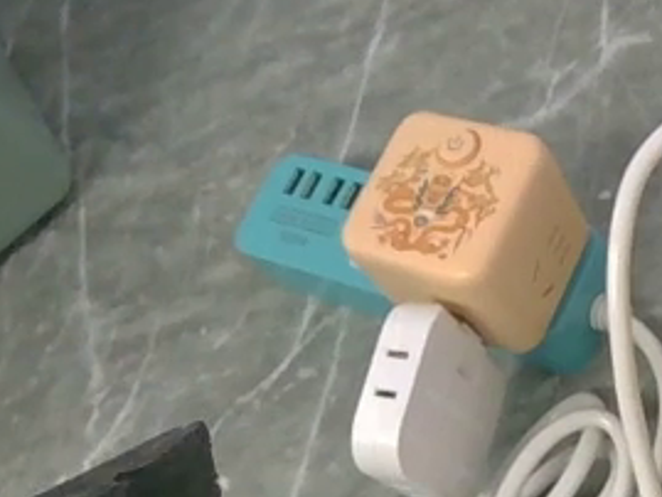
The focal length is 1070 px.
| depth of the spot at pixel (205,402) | 46.9cm. |
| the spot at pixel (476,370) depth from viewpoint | 34.7cm. |
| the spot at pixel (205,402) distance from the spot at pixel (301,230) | 8.6cm. |
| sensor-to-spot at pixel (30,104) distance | 58.3cm. |
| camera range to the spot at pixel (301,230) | 44.6cm. |
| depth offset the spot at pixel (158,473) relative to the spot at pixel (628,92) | -29.9cm. |
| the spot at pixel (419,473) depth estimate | 32.3cm. |
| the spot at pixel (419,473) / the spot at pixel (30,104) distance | 34.1cm. |
